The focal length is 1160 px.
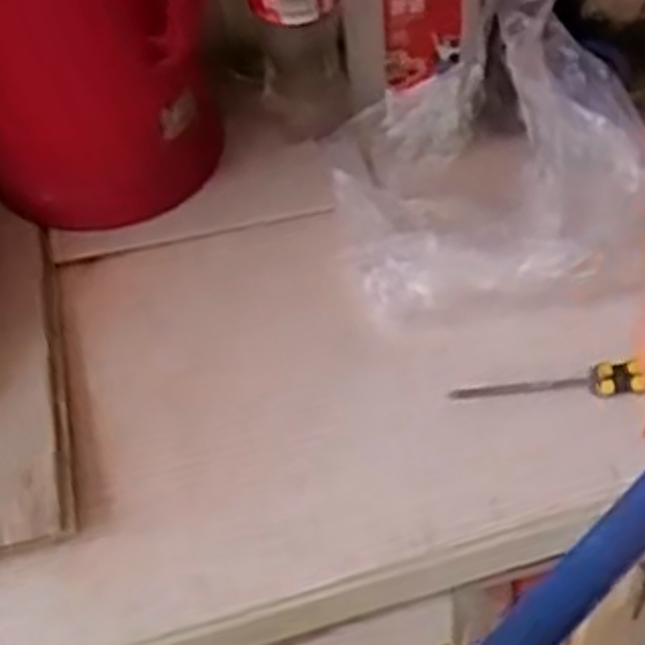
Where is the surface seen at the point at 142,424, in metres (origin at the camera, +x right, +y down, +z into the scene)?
(-0.107, 0.061, 0.724)

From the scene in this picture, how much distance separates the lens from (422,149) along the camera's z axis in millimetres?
817

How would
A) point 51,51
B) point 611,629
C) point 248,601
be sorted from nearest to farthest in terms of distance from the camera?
point 248,601 < point 51,51 < point 611,629

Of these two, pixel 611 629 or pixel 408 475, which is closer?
pixel 408 475

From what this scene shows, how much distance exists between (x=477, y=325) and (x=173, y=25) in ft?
0.879

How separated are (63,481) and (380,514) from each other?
0.181m

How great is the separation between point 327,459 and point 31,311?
0.223 m

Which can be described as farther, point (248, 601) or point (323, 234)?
point (323, 234)

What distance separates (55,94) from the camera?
733 millimetres

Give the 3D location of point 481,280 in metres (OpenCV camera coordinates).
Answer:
(0.100, -0.026, 0.724)

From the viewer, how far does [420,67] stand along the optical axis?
0.764 meters

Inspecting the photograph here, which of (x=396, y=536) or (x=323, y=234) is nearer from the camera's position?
(x=396, y=536)

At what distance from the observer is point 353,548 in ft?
2.135

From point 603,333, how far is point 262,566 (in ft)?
0.866

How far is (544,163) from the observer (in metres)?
0.683

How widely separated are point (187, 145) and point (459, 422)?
267 mm

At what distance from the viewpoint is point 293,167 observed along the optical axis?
2.722 ft

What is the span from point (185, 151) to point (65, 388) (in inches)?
7.01

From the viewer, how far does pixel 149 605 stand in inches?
25.51

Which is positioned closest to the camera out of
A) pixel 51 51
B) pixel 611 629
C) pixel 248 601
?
pixel 248 601

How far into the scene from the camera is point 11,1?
0.675m

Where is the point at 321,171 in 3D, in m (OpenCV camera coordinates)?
(0.000, -0.107, 0.818)

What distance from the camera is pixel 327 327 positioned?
75.1 cm
